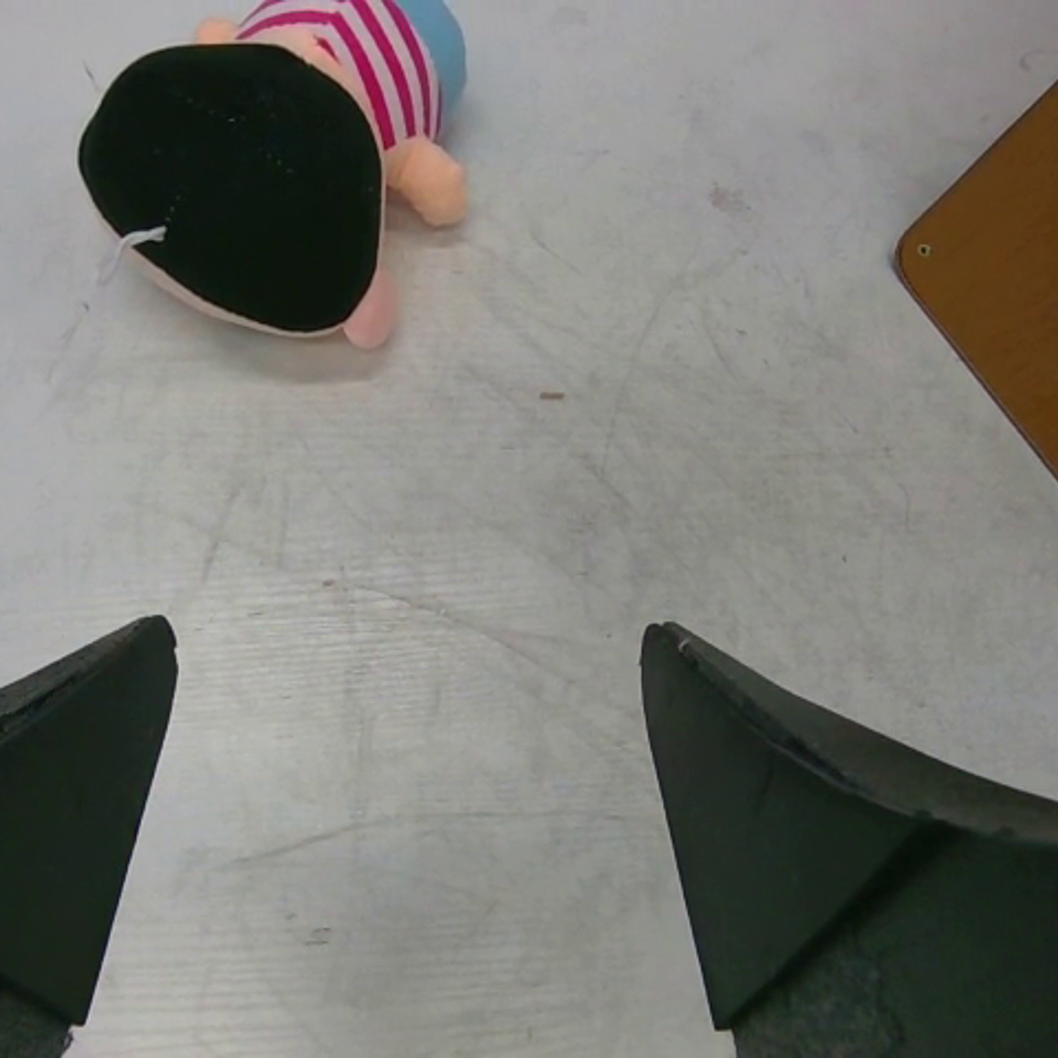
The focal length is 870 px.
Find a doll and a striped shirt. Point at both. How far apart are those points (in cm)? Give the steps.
Doll: at (241, 153), depth ≈ 28.3 cm
Striped shirt: at (369, 34), depth ≈ 32.0 cm
Difference in the image plane ≈ 7.2 cm
Depth difference = 32.0 − 28.3 = 3.7 cm
Total distance = √(difference in the image plane² + depth difference²) = √(7.2² + 3.7²) = 8.1 cm
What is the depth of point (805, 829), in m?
0.08
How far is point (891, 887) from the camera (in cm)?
6.8
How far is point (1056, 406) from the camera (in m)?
0.35
